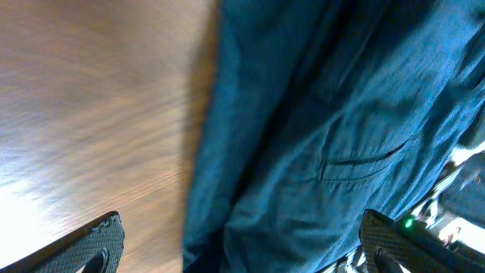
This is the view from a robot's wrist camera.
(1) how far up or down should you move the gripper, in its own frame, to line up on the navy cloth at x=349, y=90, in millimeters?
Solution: The TCP, moving up or down in gripper coordinates to center on the navy cloth at x=349, y=90, needs to go 30 mm up.
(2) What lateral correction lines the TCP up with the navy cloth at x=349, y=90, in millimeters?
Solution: The horizontal offset in the image from the tool tip to the navy cloth at x=349, y=90 is 67 mm to the right.
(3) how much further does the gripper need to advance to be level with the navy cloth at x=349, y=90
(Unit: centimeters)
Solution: The approach depth from the fingertips to the navy cloth at x=349, y=90 is about 8.1 cm.
